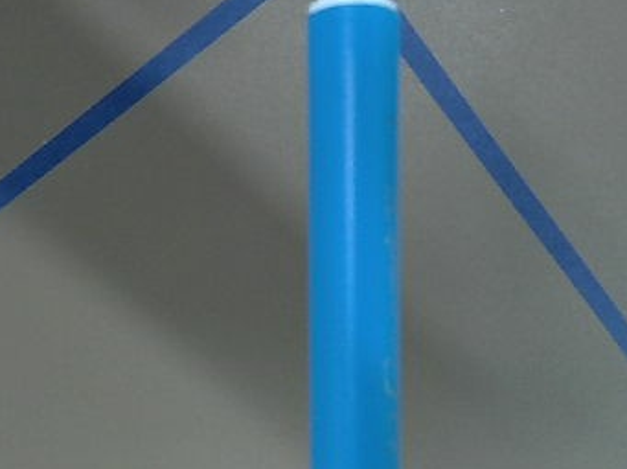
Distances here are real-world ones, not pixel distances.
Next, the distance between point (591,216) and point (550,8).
About 10.3cm apart.
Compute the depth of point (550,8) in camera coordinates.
Maybe 33.7cm.
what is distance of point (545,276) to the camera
Maybe 40.8cm.
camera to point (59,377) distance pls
41.8cm.
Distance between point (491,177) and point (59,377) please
Somewhere around 23.0cm.
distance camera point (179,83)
34.0cm from the camera.
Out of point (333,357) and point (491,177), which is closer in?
It looks like point (333,357) is nearer.
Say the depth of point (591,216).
Depth: 39.2cm.
